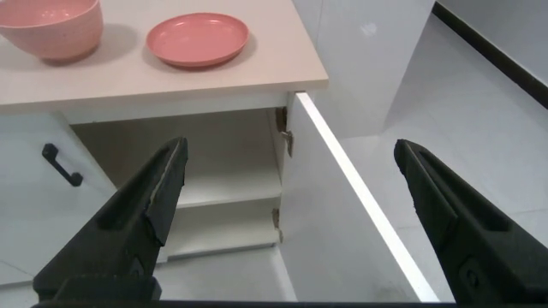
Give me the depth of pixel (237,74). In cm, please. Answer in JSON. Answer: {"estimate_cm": 44.9}
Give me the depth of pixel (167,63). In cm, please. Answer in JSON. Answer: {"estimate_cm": 46.2}
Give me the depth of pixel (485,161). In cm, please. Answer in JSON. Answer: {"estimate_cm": 136.8}
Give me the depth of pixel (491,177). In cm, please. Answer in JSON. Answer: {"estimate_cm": 131.0}
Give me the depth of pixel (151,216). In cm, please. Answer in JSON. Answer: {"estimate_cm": 8.4}
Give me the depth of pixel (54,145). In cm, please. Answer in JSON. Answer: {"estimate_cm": 49.0}
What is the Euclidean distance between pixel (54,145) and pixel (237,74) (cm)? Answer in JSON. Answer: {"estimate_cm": 34.7}
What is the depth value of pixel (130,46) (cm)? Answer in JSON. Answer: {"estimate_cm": 48.7}
